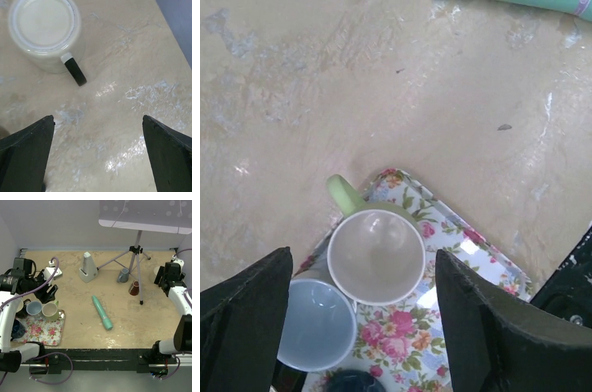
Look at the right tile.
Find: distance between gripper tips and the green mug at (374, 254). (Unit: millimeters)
161 mm

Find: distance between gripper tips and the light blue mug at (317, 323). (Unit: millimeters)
202 mm

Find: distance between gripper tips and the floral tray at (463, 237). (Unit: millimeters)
253 mm

